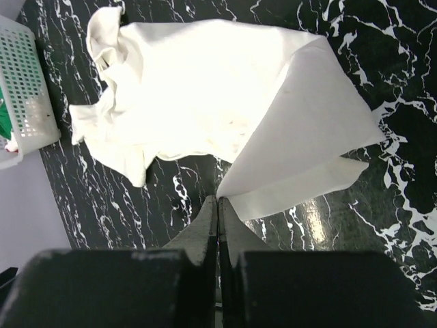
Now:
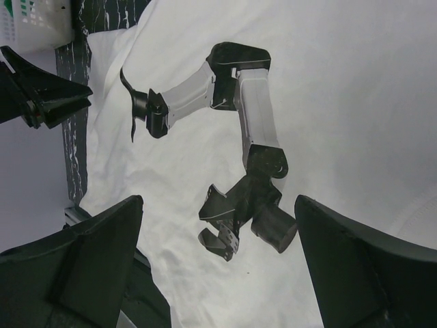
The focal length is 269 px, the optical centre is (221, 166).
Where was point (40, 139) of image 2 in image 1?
[40, 227]
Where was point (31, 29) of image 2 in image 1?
[28, 140]
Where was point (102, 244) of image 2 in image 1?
on the gripper
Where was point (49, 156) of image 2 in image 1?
[52, 240]
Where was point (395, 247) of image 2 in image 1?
on the gripper
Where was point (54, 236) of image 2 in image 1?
on the gripper
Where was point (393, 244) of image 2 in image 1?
on the gripper
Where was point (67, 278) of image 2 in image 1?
on the gripper
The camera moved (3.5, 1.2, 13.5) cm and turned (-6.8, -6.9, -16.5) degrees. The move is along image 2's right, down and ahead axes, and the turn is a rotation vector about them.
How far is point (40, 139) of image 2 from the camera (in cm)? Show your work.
In image 1: (40, 227)
Lens distortion: small
With the camera's turn undone = (40, 227) rotated by (6.8, 6.9, 16.5) degrees = (80, 147)
Parallax in x = 80 − 40 = 40 px
Pixels from centre = 80 − 221 = -141 px
Depth = (focal length × move right − pixels from centre × move ahead) ÷ parallax = (269 × 3.5 − (-141) × 13.5) ÷ 40 = (941.5 − (-1903.5)) ÷ 40 = 2845 ÷ 40 = 71.1 cm
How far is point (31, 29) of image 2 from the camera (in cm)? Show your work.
In image 1: (28, 140)
Lens distortion: small
With the camera's turn undone = (28, 140) rotated by (6.8, 6.9, 16.5) degrees = (87, 63)
Parallax in x = 87 − 31 = 56 px
Pixels from centre = 87 − 221 = -134 px
Depth = (focal length × move right − pixels from centre × move ahead) ÷ parallax = (269 × 3.5 − (-134) × 13.5) ÷ 56 = (941.5 − (-1809)) ÷ 56 = 2750.5 ÷ 56 = 49.1 cm
